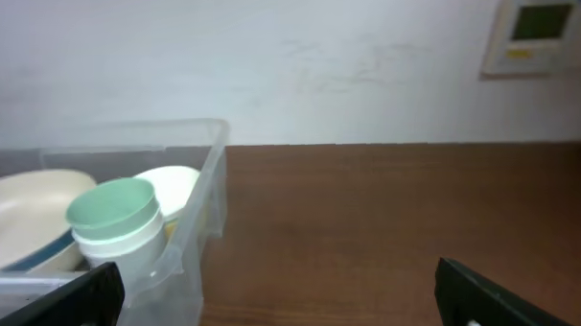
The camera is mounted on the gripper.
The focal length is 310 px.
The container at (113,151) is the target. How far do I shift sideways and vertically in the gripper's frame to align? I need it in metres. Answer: left: 0.232; down: 0.098
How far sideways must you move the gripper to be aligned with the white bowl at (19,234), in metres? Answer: left: 0.328
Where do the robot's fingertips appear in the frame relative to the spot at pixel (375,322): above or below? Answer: above
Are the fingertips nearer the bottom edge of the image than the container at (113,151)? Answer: yes
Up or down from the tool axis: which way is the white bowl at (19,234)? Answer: down
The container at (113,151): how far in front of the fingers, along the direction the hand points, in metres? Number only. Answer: 0.345
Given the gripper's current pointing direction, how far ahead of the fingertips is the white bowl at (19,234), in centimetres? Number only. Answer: 25.1
